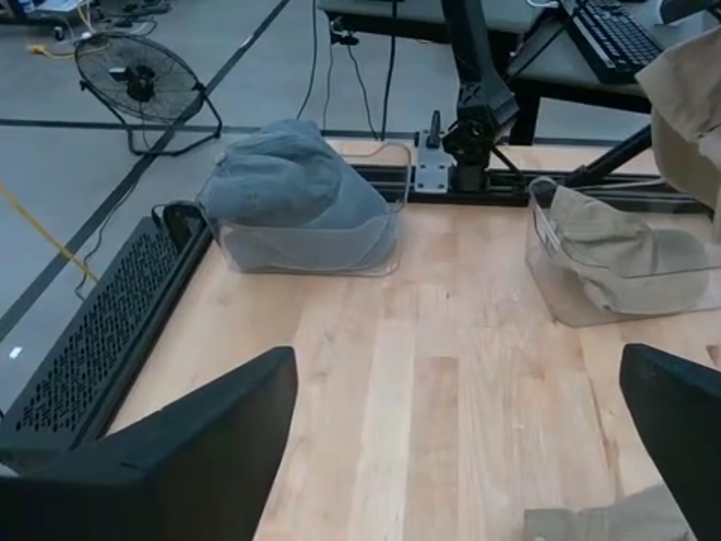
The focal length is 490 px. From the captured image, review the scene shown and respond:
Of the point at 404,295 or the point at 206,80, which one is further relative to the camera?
the point at 206,80

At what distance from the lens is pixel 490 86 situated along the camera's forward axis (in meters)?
0.628

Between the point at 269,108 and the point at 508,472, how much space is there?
9.109 feet

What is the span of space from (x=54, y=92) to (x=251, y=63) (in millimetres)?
1204

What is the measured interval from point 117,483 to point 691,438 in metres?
0.086

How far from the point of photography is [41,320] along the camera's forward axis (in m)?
1.835

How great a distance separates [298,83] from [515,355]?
115.72 inches

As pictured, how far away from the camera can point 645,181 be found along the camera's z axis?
0.714 m

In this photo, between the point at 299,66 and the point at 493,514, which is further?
the point at 299,66

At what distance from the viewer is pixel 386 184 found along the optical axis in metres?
0.761

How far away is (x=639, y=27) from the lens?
0.967 meters

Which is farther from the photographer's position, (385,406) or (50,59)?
(50,59)

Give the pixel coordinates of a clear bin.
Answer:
(651, 257)

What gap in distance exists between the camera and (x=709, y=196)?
49.5cm

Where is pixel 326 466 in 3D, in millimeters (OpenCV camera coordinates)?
(-31, 185, 462)

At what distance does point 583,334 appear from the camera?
21.41 inches

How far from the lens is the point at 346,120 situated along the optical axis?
273.9cm

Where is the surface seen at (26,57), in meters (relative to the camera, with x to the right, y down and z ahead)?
(-2.340, -1.497, 3.657)
